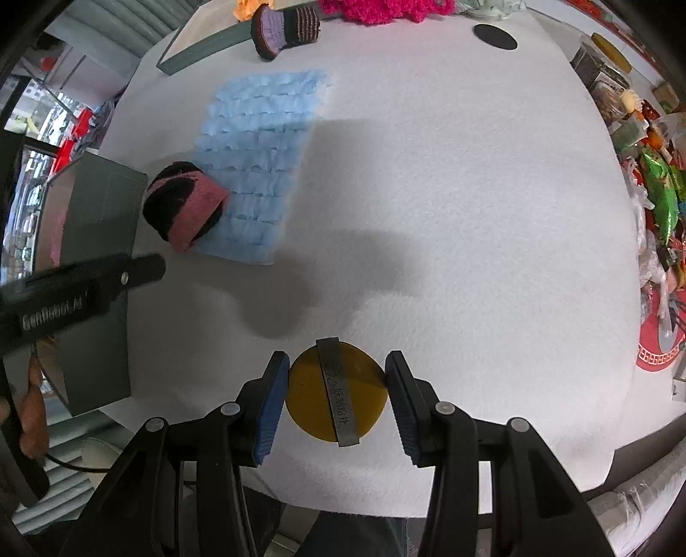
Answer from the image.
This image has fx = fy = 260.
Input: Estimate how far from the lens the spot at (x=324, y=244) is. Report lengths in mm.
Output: 184 mm.
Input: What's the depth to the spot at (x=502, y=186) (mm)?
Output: 155 mm.
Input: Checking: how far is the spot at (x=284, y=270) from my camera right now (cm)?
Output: The camera is 19.1 cm from the spot at (x=284, y=270).
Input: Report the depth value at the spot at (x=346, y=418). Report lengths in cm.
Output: 10.8 cm, roughly.
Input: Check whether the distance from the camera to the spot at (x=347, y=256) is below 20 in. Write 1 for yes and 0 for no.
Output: 1
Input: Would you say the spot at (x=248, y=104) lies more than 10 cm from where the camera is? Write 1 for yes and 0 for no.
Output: 1
